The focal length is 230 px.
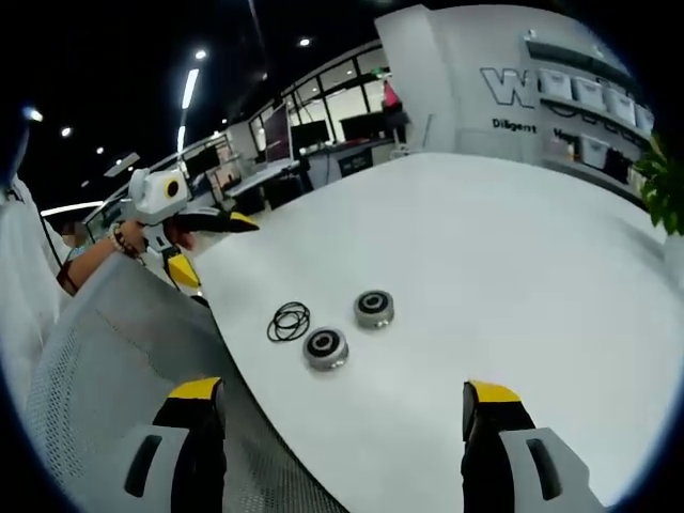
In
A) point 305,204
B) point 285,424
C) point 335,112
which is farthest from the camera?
point 335,112

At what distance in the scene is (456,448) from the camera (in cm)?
10.9

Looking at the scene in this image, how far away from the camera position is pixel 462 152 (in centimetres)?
98.5

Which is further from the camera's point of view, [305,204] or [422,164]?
[422,164]

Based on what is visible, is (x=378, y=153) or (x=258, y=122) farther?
(x=258, y=122)

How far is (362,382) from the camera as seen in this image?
176mm

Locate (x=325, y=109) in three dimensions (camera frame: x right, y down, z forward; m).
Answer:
(-0.350, -2.933, 3.304)

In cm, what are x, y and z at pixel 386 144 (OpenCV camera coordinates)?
(45.1, -138.3, 215.2)

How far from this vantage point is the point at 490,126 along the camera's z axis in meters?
1.543

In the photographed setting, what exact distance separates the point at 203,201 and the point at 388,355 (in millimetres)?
3823

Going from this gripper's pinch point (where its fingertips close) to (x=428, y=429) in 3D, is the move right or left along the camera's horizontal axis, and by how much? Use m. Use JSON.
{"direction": "right", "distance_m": 0.057}

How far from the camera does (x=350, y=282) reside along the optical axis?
291mm

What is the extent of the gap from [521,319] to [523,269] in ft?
0.292

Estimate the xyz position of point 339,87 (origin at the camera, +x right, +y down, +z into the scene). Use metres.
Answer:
(-0.092, -3.097, 2.848)

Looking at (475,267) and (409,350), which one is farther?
(475,267)

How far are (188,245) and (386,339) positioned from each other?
30.2 centimetres

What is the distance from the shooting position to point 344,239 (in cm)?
39.1

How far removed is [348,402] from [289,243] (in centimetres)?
33.6

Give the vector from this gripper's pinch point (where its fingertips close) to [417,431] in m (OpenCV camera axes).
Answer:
(0.049, 0.055, 0.004)

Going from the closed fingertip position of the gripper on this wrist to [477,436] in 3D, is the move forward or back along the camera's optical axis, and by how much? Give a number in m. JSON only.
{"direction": "back", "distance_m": 0.066}

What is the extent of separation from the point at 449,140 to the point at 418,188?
5.854ft

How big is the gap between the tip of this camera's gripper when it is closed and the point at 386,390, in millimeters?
61

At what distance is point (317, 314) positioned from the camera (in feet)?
0.840

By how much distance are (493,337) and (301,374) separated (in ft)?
0.606

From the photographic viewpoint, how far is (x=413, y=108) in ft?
5.996

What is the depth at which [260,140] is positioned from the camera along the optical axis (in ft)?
14.488

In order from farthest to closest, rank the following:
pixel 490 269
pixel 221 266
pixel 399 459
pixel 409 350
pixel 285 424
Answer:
pixel 221 266
pixel 490 269
pixel 409 350
pixel 285 424
pixel 399 459
